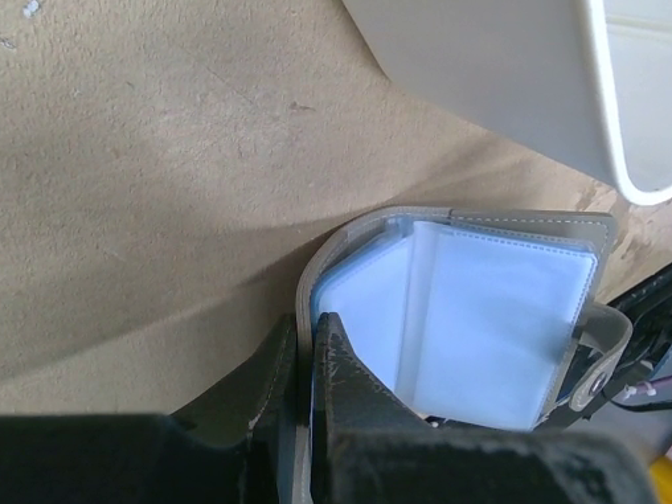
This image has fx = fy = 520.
What depth would a depth sensor at the camera report for the spot at column 316, row 68 (centimetres)?
13.7
I want to know how far the spot at column 544, row 187 is from the camera. In centimetres, please.
23.4
Please determine how far apart the spot at column 499, row 328 and the spot at column 119, row 19 are. In centimetres, please.
15.3
Which one is closer up, the spot at column 499, row 328 or the spot at column 173, row 368?
spot at column 173, row 368
